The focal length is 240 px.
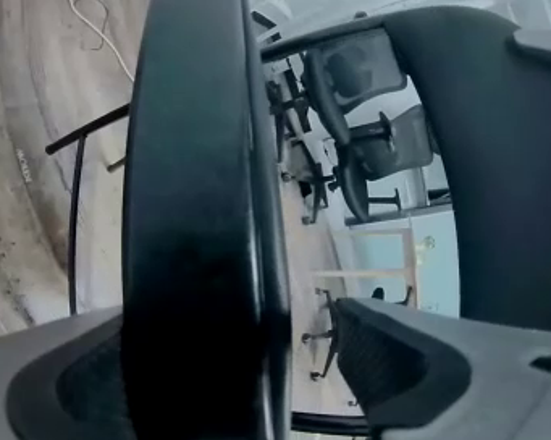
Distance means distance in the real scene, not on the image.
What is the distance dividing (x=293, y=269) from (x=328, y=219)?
95.9 centimetres

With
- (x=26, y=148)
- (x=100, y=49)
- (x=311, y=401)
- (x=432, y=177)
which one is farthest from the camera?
(x=432, y=177)

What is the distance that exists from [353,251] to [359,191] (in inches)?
52.07

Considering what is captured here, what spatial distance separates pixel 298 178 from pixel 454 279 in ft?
7.566

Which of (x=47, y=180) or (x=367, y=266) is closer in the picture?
(x=47, y=180)

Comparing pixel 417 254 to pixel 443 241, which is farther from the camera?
pixel 443 241

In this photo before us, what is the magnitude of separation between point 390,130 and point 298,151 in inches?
31.78

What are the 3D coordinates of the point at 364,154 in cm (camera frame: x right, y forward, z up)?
(70.6, 182.1, 50.1)

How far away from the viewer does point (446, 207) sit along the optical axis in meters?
2.226

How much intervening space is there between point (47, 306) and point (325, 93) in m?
1.342

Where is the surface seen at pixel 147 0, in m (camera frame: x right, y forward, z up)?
(-0.560, 0.734, 0.975)

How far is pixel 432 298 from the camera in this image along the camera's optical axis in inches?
108.77

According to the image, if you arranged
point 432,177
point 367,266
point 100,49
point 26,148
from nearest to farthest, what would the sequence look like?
point 26,148
point 100,49
point 432,177
point 367,266

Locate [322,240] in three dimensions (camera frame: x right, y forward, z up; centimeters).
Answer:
(42.9, 223.2, -18.8)

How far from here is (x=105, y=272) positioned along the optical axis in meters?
0.605

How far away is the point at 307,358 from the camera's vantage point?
5.595 feet

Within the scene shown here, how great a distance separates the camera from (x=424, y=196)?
2320 millimetres

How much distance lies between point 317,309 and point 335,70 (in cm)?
180.4

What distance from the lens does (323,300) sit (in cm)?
210.8

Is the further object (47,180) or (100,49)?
(100,49)

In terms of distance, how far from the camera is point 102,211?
1.998ft

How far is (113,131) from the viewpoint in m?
0.645

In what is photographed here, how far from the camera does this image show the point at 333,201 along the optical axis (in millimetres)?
2517
